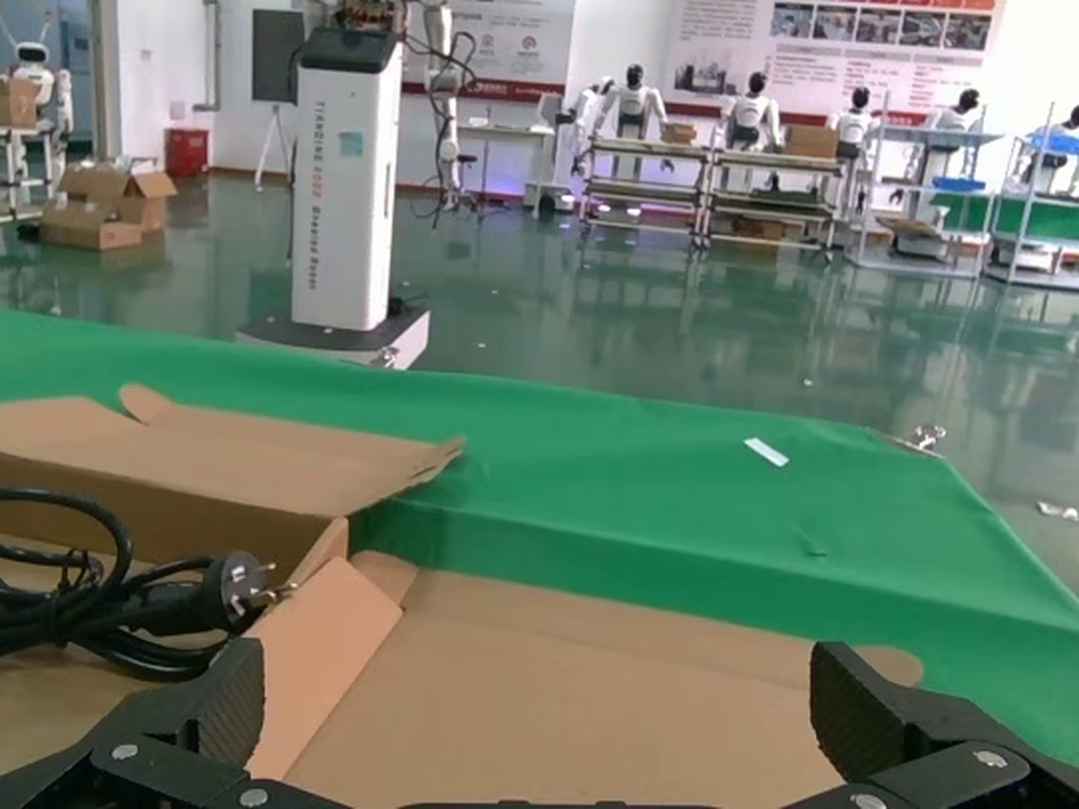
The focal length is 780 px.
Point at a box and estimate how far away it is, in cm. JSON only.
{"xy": [803, 140], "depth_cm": 575.2}
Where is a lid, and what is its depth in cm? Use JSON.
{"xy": [267, 461], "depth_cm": 58.1}
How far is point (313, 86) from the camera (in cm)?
239.0
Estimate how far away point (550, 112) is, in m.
6.223
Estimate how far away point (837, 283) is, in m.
4.968
